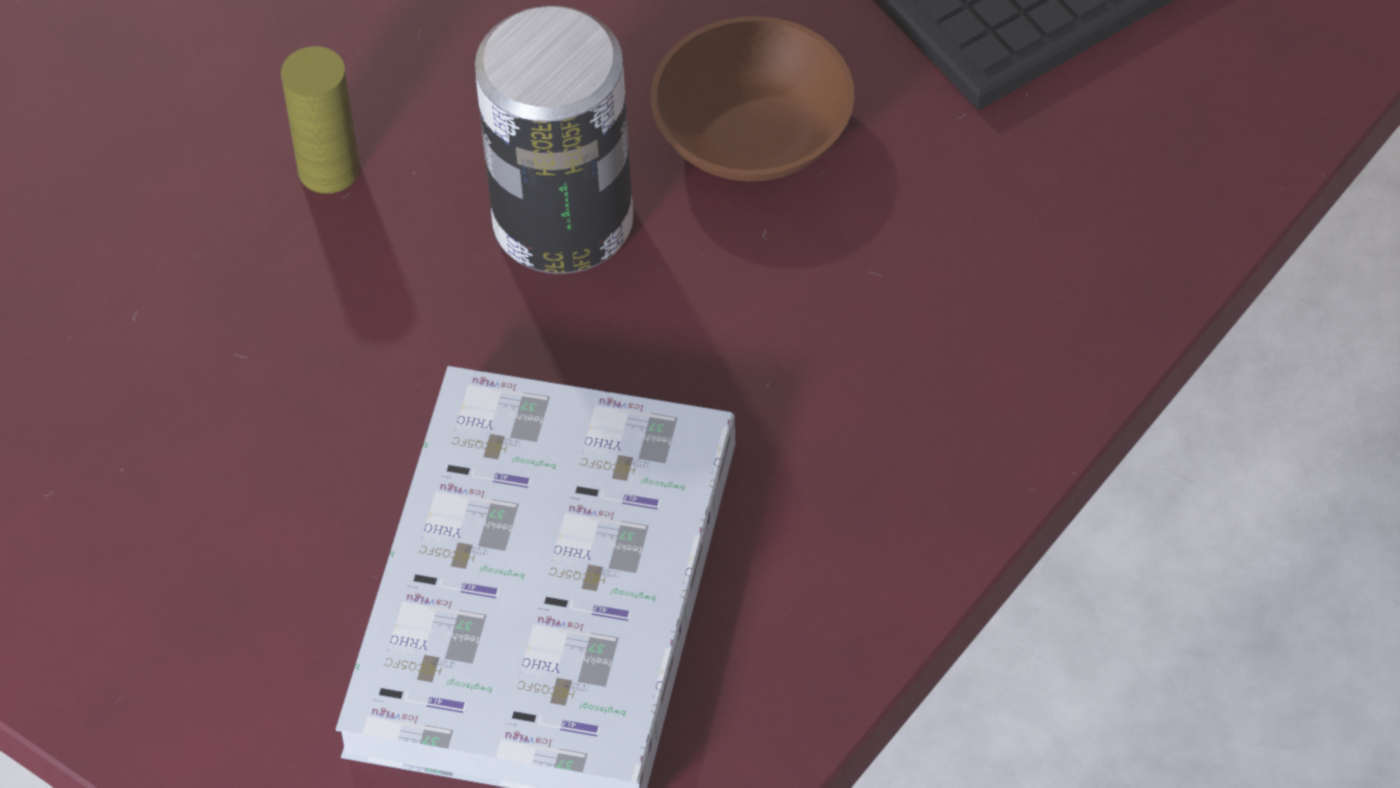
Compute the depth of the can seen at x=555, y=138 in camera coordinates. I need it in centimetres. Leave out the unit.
184

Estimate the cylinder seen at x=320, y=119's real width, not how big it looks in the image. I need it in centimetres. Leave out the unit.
3

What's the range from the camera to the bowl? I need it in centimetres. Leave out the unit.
198

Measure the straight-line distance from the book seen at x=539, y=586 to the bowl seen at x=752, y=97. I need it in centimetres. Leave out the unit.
30

